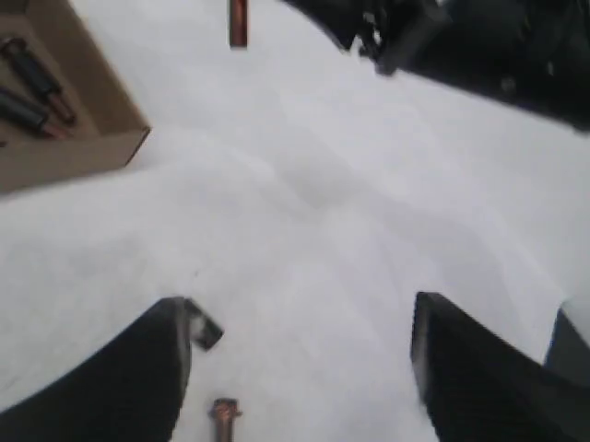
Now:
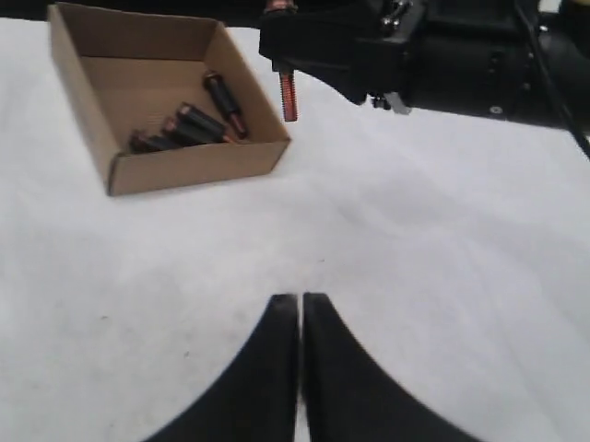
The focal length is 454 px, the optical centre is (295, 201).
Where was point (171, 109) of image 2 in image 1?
out of view
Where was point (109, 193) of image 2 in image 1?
out of view
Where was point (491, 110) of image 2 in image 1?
moved
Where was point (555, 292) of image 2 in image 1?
[411, 293]
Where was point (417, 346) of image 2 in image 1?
[282, 392]
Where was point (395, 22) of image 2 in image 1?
moved
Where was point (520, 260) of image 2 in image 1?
[379, 264]
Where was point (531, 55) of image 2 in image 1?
moved
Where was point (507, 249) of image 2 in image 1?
[368, 255]
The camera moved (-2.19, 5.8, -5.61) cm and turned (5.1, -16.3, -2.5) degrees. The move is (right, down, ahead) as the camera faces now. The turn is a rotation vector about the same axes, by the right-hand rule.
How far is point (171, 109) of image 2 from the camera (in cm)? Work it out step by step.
In image 1: out of view, so can't triangulate
Depth by eye ≈ 43.0 cm
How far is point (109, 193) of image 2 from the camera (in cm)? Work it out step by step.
In image 1: out of view, so can't triangulate
Depth by eye ≈ 34.0 cm
